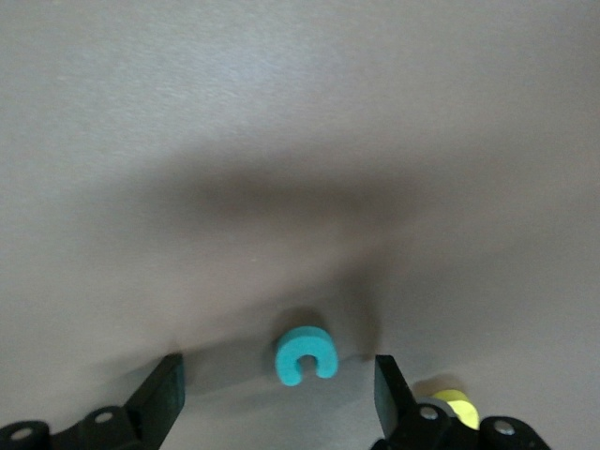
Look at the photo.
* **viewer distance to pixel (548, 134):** 136 mm
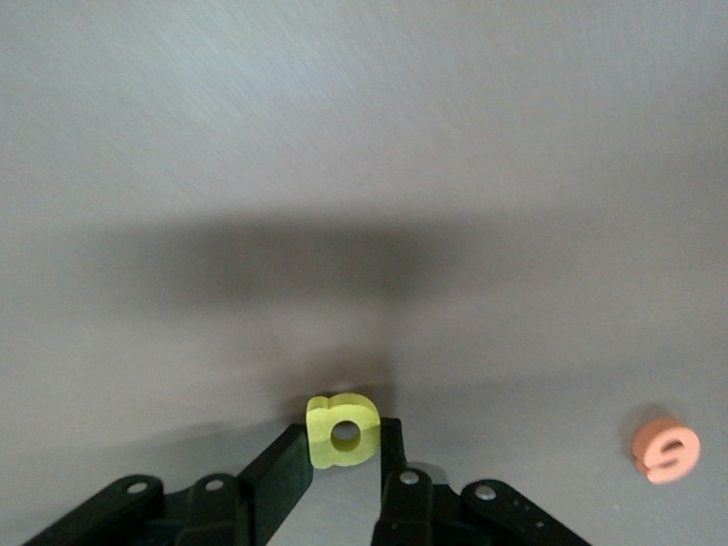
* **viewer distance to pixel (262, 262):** 140 mm
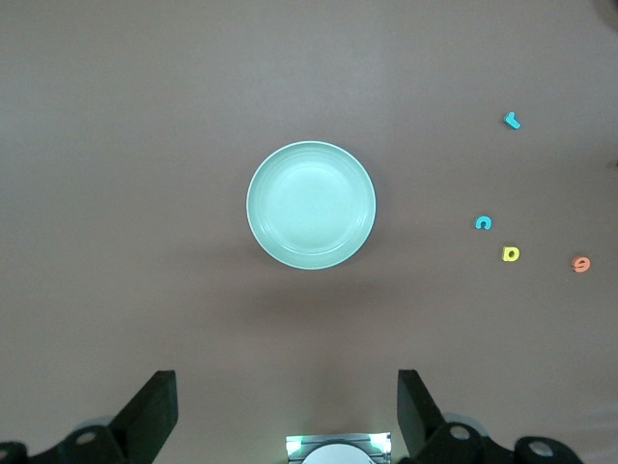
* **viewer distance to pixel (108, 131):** 567 mm
